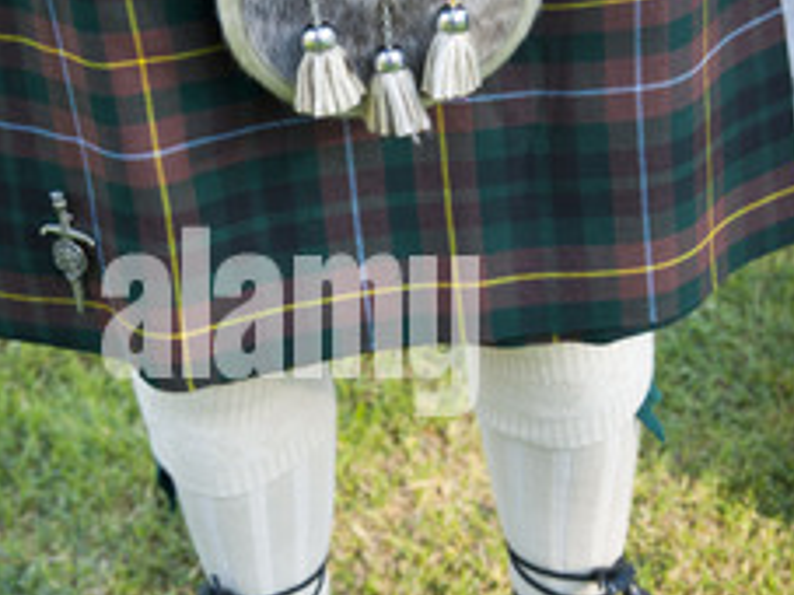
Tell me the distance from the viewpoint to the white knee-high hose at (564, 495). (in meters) 1.5 meters
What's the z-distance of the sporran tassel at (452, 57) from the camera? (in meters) 1.2 meters
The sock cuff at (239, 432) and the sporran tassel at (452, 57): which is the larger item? The sock cuff
